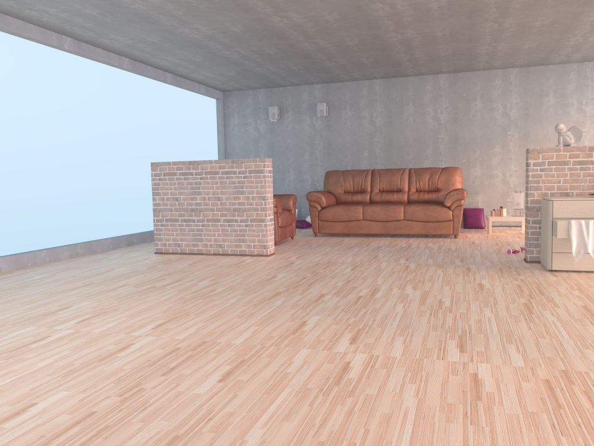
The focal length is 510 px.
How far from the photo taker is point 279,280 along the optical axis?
4.21 metres

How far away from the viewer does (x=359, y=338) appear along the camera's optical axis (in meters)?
2.62

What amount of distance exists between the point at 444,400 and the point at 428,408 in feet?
0.32

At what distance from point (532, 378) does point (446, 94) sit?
6.97 m

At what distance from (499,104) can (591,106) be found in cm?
129

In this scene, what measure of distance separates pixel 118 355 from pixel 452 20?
15.8ft

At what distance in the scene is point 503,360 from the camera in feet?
7.39

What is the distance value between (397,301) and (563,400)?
62.1 inches

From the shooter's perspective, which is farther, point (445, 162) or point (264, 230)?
point (445, 162)

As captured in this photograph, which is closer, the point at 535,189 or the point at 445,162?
the point at 535,189

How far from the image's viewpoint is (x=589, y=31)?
6.03 m

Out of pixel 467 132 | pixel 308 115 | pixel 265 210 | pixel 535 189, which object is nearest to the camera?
pixel 535 189

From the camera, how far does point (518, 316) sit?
296 cm

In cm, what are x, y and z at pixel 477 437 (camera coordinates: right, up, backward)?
(56, -66, -160)

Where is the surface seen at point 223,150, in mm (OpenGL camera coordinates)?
(-1360, 1350, -9536)

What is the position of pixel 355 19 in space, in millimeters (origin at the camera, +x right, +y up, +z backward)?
(614, 2122, -5368)

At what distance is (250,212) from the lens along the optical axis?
557 cm

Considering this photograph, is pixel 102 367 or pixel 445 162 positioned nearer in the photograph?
pixel 102 367

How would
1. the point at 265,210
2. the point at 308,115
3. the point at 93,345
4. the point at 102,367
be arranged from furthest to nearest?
the point at 308,115, the point at 265,210, the point at 93,345, the point at 102,367

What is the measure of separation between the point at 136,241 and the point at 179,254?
1409mm

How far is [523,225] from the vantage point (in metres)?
7.54

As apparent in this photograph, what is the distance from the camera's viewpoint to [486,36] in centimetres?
616

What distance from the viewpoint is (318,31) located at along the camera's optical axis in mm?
5777
